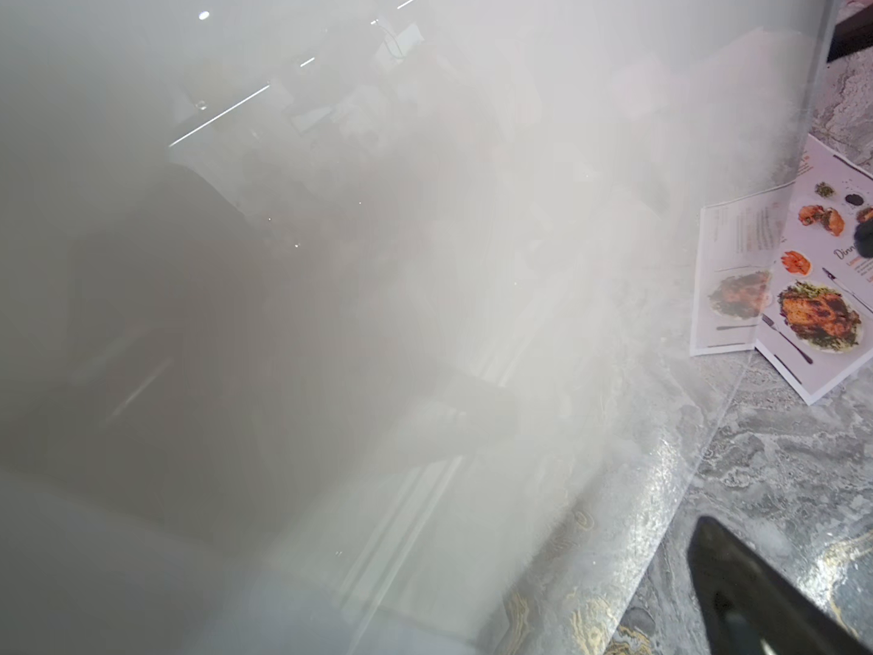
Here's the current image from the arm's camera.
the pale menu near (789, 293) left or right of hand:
Right.
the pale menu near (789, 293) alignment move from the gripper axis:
0.238 metres right, 0.050 metres down.
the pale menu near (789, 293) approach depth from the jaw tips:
0.232 metres.
